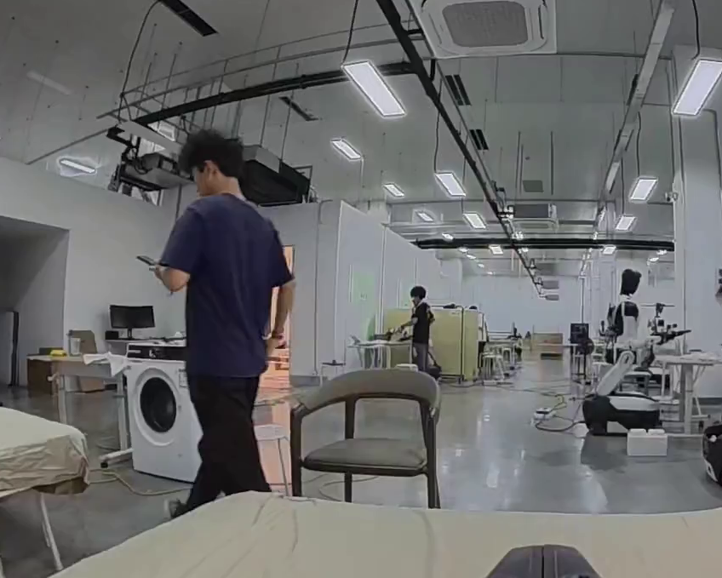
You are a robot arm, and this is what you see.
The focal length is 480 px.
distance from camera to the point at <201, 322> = 182 cm
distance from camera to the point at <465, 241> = 823 cm
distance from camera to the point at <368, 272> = 842 cm
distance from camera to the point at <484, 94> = 770 cm
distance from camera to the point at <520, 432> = 434 cm
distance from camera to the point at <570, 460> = 323 cm
